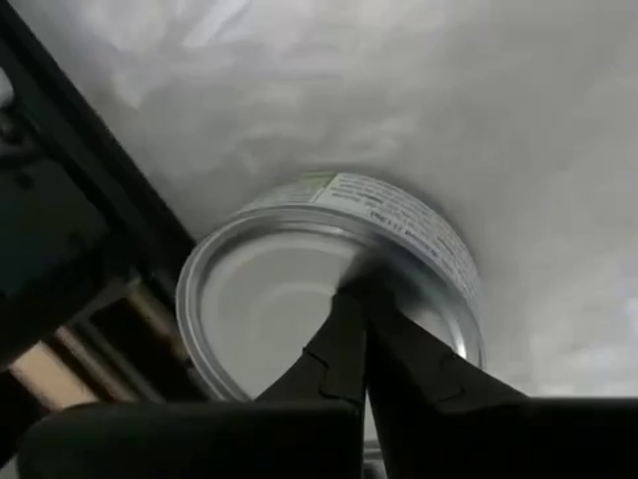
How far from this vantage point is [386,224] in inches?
3.85

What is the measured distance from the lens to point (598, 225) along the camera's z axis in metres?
0.104

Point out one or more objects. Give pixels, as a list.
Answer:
- flat round silver-topped tin (324, 300)

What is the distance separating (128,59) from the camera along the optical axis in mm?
126

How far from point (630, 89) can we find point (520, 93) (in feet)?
0.070

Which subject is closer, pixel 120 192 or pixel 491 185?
pixel 491 185

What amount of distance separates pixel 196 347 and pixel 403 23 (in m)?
0.105

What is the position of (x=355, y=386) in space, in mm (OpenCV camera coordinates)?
(5, 21, 62)

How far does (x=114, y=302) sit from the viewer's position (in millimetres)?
165

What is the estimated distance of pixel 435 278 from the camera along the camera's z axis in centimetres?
9.8

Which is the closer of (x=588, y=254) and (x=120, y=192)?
(x=588, y=254)

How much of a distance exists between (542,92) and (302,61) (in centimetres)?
5.7

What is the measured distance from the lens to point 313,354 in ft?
0.238

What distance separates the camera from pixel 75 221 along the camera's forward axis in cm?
13.5

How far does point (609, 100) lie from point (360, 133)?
5.6cm

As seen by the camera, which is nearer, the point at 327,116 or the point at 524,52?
the point at 524,52

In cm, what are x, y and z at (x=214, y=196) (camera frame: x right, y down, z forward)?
(-3.3, -1.4, 13.8)

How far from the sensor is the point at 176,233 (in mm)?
148
